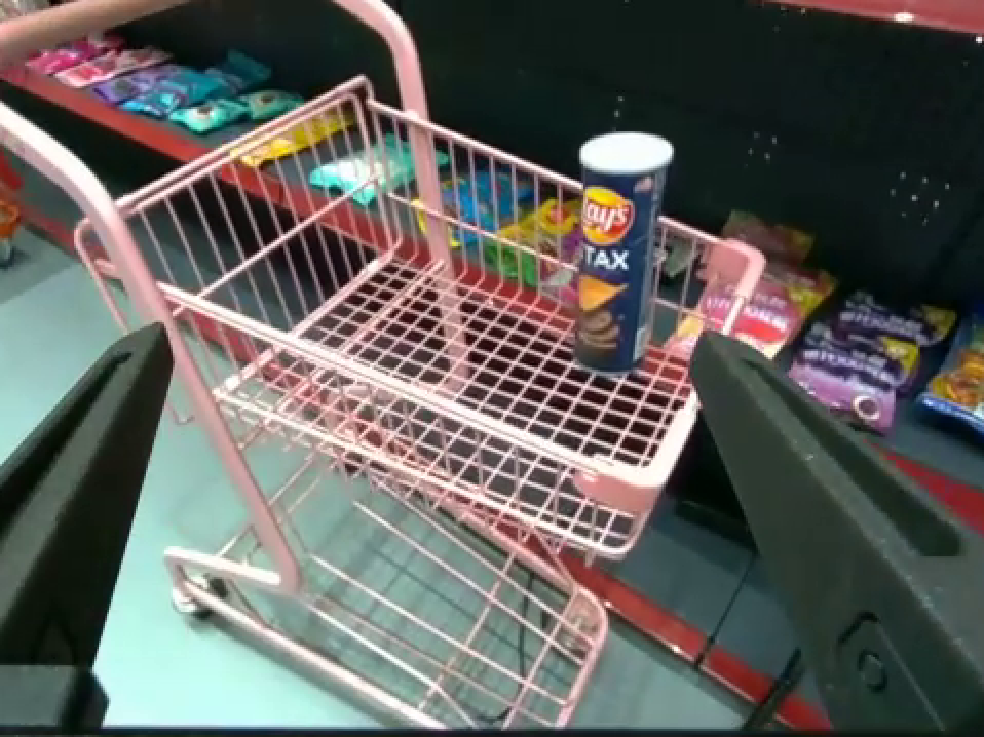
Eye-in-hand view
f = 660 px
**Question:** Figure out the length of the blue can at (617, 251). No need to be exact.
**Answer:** 21 centimeters

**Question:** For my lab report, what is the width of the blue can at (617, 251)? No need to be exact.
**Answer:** 6 centimeters

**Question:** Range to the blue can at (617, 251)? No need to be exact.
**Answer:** 54 centimeters

